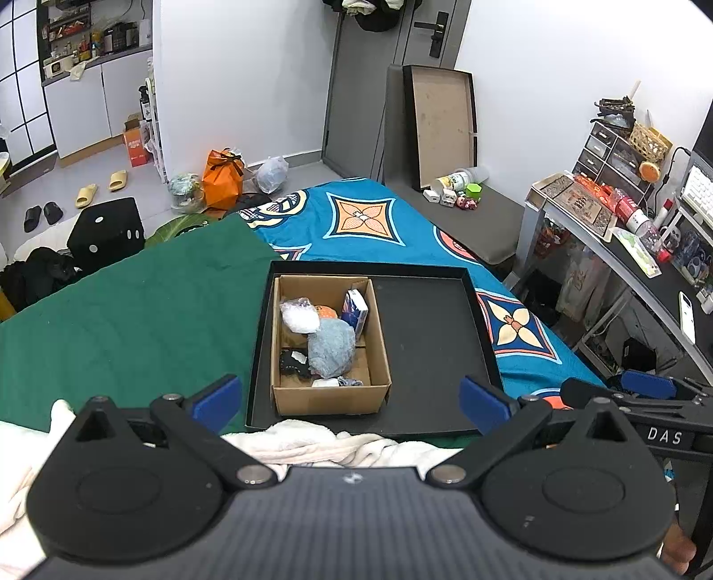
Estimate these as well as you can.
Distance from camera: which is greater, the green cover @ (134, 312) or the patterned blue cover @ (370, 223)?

patterned blue cover

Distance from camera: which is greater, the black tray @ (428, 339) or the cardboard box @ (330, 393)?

black tray

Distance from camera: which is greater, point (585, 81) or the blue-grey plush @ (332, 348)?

point (585, 81)

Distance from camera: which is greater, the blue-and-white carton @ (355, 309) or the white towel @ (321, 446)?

blue-and-white carton

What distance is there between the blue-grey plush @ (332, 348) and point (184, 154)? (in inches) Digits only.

60.6

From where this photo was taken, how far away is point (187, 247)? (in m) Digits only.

0.680

